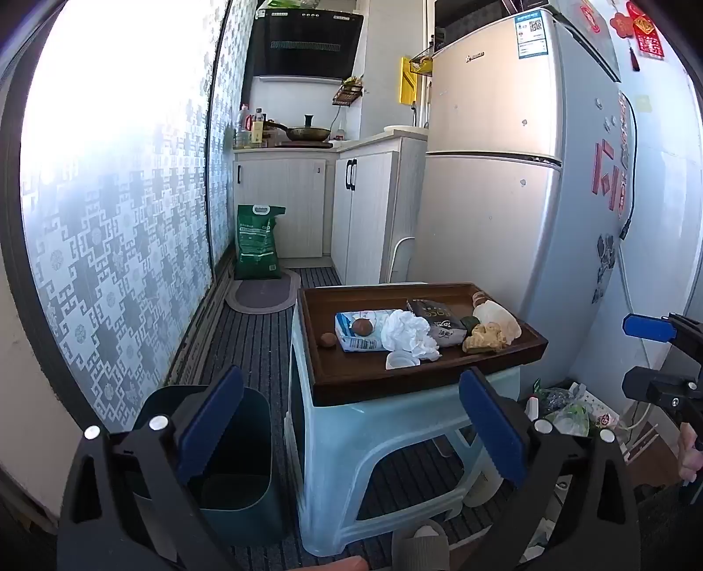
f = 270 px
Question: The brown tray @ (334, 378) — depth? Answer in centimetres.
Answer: 20.5 cm

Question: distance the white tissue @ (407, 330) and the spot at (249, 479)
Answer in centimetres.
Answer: 52.0 cm

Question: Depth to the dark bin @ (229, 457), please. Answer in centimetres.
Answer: 44.6 cm

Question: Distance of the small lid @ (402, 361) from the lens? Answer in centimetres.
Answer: 24.2 cm

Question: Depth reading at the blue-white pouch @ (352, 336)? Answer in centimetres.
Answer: 25.6 cm

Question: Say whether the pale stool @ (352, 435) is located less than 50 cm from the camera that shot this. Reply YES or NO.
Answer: YES

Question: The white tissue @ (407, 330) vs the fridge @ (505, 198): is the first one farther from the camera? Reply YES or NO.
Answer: NO

